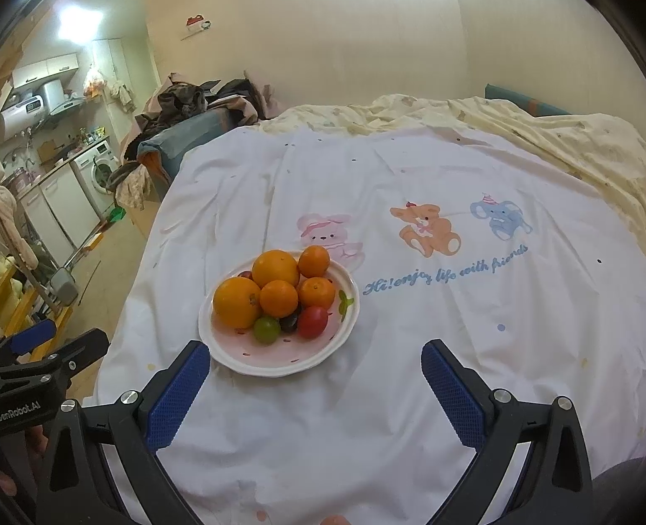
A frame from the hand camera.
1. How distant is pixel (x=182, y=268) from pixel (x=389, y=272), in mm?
316 mm
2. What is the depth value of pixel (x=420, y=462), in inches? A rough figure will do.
6 in
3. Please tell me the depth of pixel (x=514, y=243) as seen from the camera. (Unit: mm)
325 mm
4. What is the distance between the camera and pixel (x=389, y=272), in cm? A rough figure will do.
33 cm
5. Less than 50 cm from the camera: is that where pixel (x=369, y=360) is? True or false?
true
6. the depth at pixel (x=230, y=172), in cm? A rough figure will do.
62 cm
